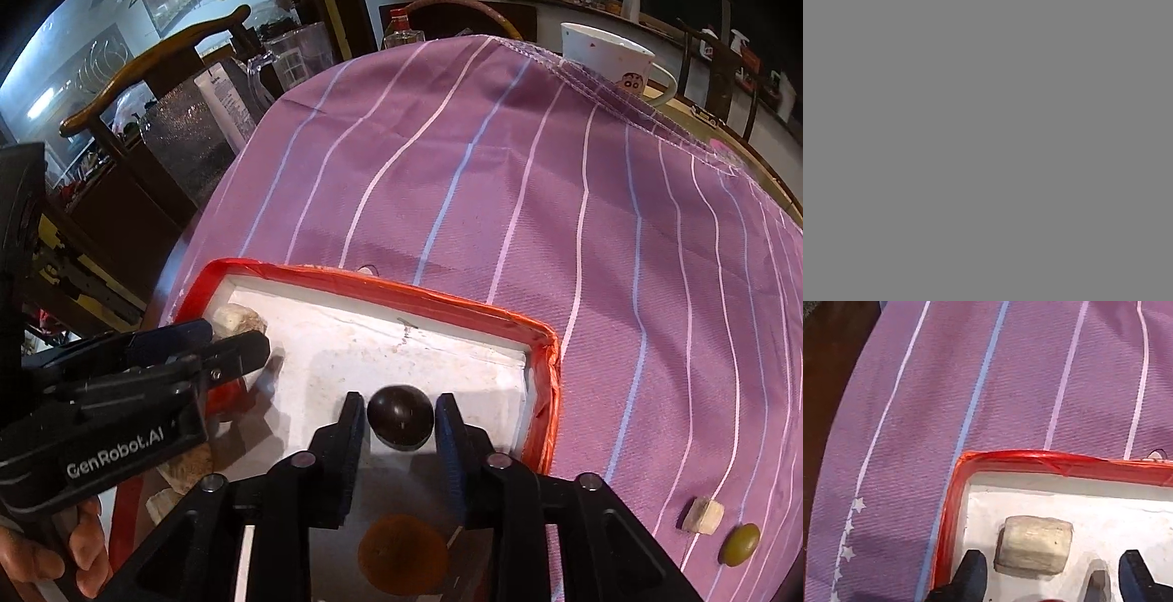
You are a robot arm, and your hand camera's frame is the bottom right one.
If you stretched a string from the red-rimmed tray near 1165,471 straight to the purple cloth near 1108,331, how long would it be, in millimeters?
84mm

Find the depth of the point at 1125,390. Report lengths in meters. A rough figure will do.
0.15m

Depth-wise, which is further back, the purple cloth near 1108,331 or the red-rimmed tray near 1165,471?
the purple cloth

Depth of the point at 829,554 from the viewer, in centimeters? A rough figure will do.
14cm

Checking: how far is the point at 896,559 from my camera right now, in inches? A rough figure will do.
5in

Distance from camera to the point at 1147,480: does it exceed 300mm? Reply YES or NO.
NO

